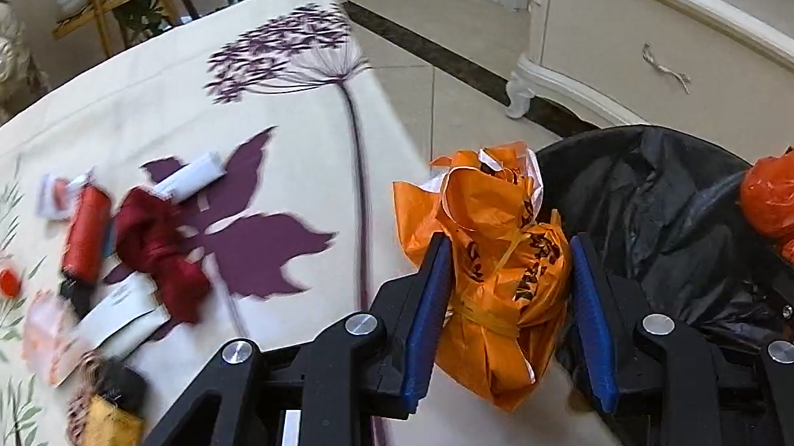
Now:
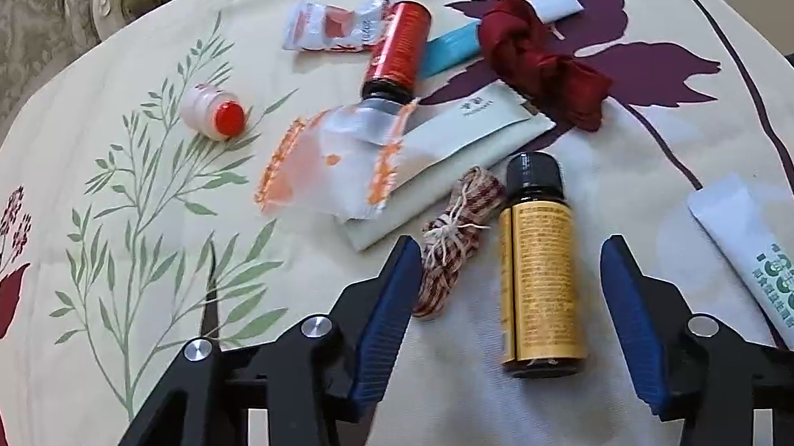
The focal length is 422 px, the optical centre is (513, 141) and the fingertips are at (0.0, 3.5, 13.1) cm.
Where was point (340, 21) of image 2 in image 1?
[60, 195]
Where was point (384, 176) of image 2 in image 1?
[54, 364]
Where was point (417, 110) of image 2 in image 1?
[96, 292]
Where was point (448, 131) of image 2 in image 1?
[101, 321]
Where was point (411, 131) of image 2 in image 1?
[83, 318]
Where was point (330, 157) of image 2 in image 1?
[34, 341]
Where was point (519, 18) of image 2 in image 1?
[142, 209]
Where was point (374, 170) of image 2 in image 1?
[50, 359]
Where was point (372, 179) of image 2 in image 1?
[49, 366]
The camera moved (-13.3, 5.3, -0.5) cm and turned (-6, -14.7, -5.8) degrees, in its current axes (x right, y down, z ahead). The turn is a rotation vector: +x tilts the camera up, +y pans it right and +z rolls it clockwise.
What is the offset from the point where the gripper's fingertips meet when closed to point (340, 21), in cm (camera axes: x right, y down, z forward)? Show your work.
In image 1: (60, 195)
Lens distortion: too large to triangulate
Depth ≈ 20.2 cm
Right of the camera ≈ -9.1 cm
Down from the camera ≈ -6.3 cm
From the fingertips = (right, down, depth) - fingertips = (-9.1, -6.3, 20.2) - (0.0, 3.5, 13.1) = (-9.1, -9.8, 7.1) cm
If I closed now, would that point be between the fingertips? no
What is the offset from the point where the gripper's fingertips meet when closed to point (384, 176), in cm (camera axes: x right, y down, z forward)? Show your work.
In image 1: (54, 364)
Lens distortion: too large to triangulate
Depth ≈ 13.1 cm
Right of the camera = (x - centre x) × depth / focal length = (384 - 513) × 13.1 / 422 = -4.0 cm
Down from the camera = (y - centre y) × depth / focal length = (176 - 141) × 13.1 / 422 = 1.1 cm
From the fingertips = (right, down, depth) - fingertips = (-4.0, 1.1, 13.1) - (0.0, 3.5, 13.1) = (-4.0, -2.4, 0.0) cm
If I closed now, would that point be between the fingertips? no
